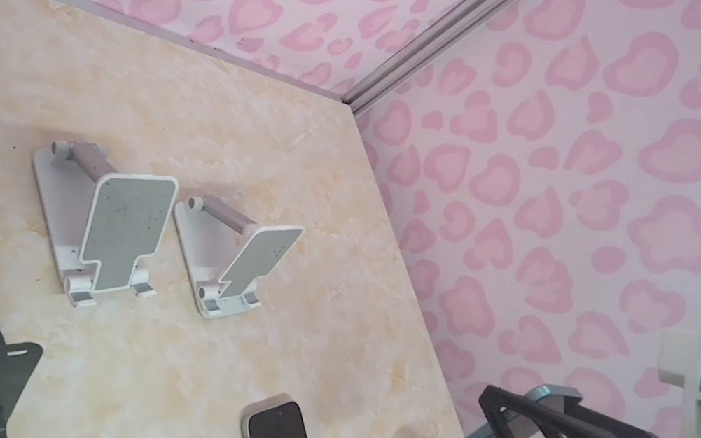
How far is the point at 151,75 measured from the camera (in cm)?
47.8

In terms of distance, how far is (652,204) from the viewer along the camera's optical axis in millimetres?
644

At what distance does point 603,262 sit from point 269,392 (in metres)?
0.47

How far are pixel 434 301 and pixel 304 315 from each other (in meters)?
0.34

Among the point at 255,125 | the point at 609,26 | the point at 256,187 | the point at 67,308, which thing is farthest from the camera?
the point at 609,26

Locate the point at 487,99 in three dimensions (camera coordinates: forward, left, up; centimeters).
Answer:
(75.6, -19.4, 16.6)

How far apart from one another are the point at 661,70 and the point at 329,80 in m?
0.43

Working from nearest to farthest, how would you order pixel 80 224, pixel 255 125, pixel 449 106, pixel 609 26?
pixel 80 224
pixel 255 125
pixel 609 26
pixel 449 106

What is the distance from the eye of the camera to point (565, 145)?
0.70 meters

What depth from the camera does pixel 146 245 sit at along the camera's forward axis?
0.34m

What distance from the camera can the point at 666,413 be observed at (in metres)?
0.64

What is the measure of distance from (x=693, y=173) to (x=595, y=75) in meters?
0.16

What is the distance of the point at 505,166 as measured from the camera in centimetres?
74.2

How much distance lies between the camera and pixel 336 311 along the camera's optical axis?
0.57 meters

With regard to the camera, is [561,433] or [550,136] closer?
[561,433]

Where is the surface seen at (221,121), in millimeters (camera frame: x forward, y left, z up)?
(540, 155, 107)

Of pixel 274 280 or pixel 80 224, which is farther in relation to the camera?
pixel 274 280

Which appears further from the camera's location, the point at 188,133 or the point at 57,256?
the point at 188,133

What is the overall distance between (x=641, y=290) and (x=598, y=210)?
10.3 centimetres

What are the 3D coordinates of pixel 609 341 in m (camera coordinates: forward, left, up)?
(0.669, -0.325, -0.150)

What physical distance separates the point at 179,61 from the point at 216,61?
6.2 cm

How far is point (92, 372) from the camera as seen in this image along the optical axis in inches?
12.41

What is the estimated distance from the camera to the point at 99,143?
0.39 meters
